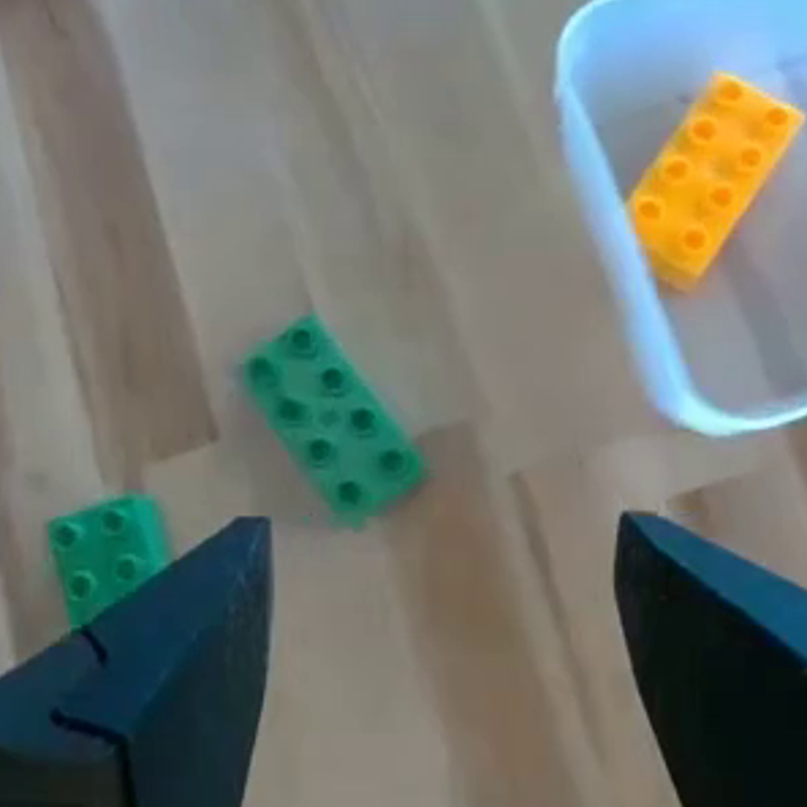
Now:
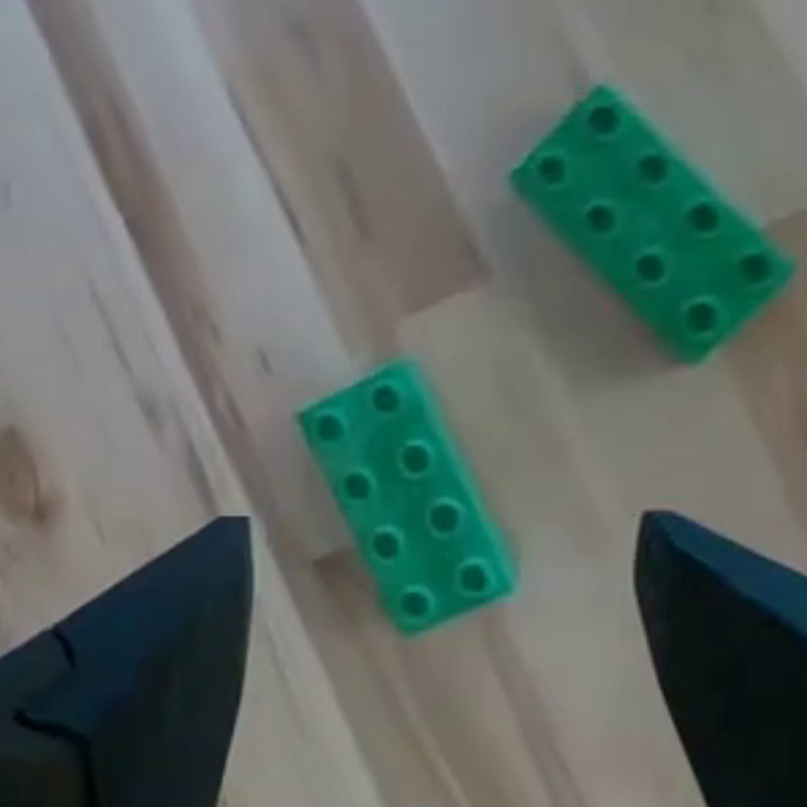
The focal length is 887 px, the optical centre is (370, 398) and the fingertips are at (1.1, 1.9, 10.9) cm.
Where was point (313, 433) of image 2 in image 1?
[54, 539]
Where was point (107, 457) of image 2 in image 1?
out of view
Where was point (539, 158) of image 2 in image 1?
[254, 359]
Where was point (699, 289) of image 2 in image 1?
[351, 471]
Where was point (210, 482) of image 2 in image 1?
out of view
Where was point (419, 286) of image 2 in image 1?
[164, 440]
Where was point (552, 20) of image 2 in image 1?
[293, 263]
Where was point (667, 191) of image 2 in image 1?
[340, 396]
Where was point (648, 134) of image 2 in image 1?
[333, 354]
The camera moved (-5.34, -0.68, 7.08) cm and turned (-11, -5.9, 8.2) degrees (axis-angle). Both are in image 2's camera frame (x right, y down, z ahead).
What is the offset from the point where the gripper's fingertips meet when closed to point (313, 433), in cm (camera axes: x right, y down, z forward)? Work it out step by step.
Match in image 1: (54, 539)
Lens distortion: small
Corrected for the turn = (54, 539) rotated by (11, 5.9, -8.2) degrees = (168, 402)
Disparity in x = 168 − 313 = -145 px
Pixels from centre = 168 − 370 = -202 px
Depth = (focal length × move right − pixels from centre × move ahead) ÷ disparity = (887 × (-5.34) − (-202) × 7.08) ÷ (-145) = (-4736.58 − (-1430.16)) ÷ (-145) = -3306.42 ÷ (-145) = 22.8 cm
Right of the camera = (x − centre x) × depth ÷ focal length = (313 − 370) × 22.8 ÷ 887 = -1.5 cm
Down from the camera = (y − centre y) × depth ÷ focal length = (433 − 398) × 22.8 ÷ 887 = 0.9 cm
From the fingertips = (right, down, depth) − fingertips = (-1.5, 0.9, 22.8) − (1.1, 1.9, 10.9) = (-2.6, -1.0, 11.9) cm
Would the fingertips close on that exact spot? no
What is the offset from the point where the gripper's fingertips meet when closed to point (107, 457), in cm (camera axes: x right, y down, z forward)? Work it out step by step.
Match in image 1: out of view, so can't triangulate
Estimated depth ≈ 25.9 cm
Right of the camera = (x − centre x) × depth ÷ focal length = (107 − 370) × 25.9 ÷ 887 = -7.7 cm
Down from the camera = (y − centre y) × depth ÷ focal length = (457 − 398) × 25.9 ÷ 887 = 1.7 cm
From the fingertips = (right, down, depth) − fingertips = (-7.7, 1.7, 25.9) − (1.1, 1.9, 10.9) = (-8.8, -0.2, 15.0) cm
Would the fingertips close on that exact spot? no
